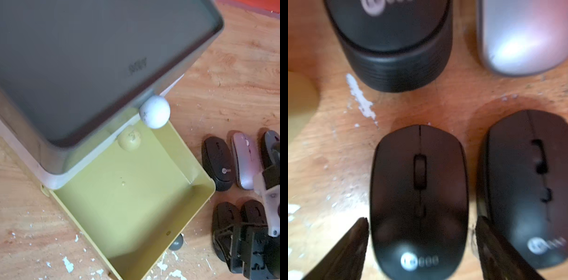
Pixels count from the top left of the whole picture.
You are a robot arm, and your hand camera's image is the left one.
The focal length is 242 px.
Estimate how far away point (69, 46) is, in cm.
16.1
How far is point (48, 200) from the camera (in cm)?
33.3
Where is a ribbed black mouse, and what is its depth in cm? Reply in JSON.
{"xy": [218, 163], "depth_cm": 45.0}
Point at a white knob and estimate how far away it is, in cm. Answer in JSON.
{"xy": [153, 112], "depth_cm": 21.0}
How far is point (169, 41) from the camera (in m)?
0.202
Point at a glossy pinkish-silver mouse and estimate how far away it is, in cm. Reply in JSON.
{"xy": [246, 159], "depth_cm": 48.4}
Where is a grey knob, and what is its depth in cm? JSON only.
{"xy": [177, 241], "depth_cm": 36.6}
